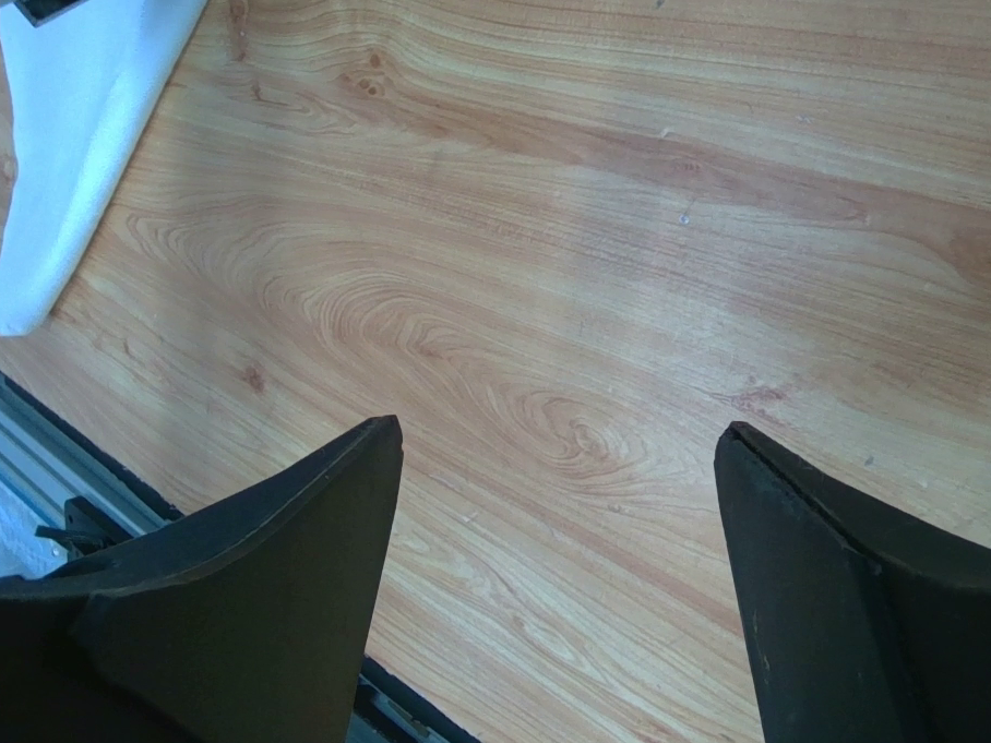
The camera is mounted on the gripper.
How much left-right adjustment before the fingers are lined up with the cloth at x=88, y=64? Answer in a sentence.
That's 26.5 cm to the left.

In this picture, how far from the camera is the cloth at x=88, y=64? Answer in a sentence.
The depth is 39.2 cm.

